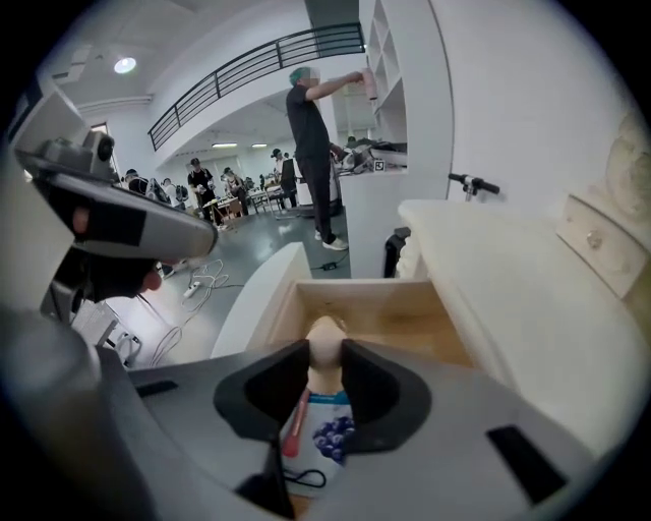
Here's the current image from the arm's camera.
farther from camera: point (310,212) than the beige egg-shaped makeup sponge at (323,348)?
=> Yes
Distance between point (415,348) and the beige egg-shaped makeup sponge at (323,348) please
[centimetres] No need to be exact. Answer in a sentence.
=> The segment joining point (415,348) and the beige egg-shaped makeup sponge at (323,348) has a length of 16 cm.
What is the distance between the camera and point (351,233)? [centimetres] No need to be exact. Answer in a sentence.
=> Point (351,233) is at a depth of 92 cm.
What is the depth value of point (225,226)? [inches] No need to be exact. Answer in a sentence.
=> From the viewpoint of this photo, point (225,226) is 113 in away.
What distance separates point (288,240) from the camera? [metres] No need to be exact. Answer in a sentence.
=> The distance between the lens and point (288,240) is 1.88 m.
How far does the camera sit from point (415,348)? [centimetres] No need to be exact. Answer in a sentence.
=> Point (415,348) is at a depth of 18 cm.
